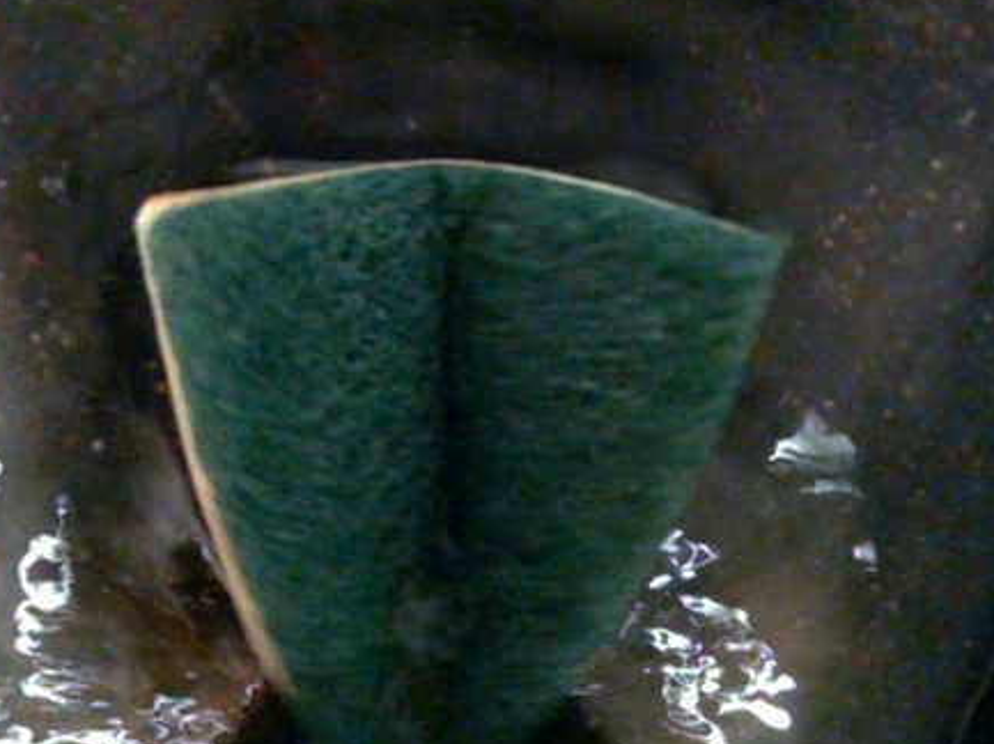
lateral and vertical fingertip move to the green sponge at (446, 423) (inches; positive means right and up) = [0.2, 1.2]
approach-axis distance from the jaw tips to the green sponge at (446, 423) (inches) = 0.3
